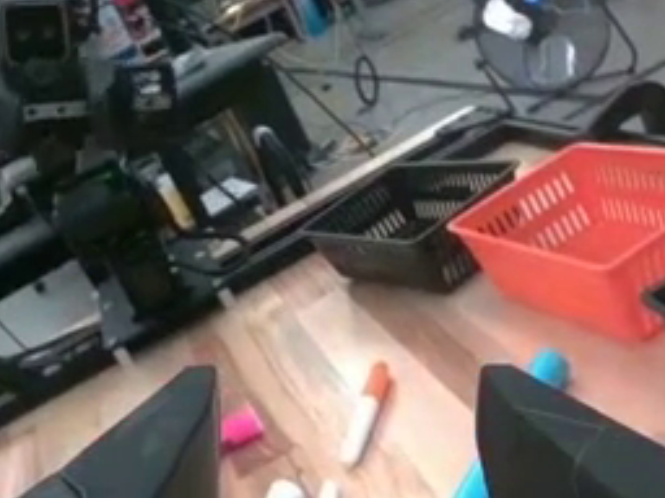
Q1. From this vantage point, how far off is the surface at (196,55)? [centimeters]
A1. Roughly 126 cm.

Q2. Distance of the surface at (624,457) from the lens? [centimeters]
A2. Roughly 8 cm.

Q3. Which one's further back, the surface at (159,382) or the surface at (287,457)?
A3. The surface at (159,382), by depth.

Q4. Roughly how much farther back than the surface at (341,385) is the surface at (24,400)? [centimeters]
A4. By about 19 cm.

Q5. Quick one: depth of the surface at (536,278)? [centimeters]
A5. 49 cm.

